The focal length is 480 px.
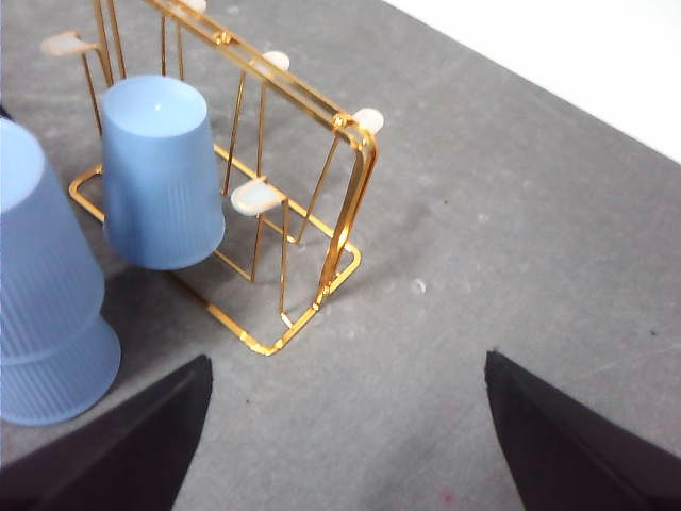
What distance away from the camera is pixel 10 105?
445 mm

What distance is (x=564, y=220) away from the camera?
51.0 cm

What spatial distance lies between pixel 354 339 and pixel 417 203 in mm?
168

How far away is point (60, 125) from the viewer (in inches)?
17.50

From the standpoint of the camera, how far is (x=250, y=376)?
1.138 feet

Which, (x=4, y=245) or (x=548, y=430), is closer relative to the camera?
(x=548, y=430)

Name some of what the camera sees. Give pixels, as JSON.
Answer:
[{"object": "gold wire holder", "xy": [341, 203]}]

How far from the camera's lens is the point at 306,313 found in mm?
383

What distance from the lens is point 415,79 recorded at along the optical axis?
0.607m

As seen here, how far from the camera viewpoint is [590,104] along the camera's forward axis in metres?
0.641

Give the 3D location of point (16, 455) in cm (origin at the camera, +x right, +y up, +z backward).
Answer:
(-20.1, -12.2, -28.9)

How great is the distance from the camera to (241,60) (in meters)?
0.279

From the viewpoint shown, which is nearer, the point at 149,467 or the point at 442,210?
the point at 149,467

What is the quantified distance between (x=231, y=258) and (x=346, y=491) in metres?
0.199

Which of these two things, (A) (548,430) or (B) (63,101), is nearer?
(A) (548,430)

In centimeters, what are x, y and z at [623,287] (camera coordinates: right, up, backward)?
(26.8, -3.3, -47.2)

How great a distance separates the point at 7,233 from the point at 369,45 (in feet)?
1.763

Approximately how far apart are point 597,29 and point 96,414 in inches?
25.91
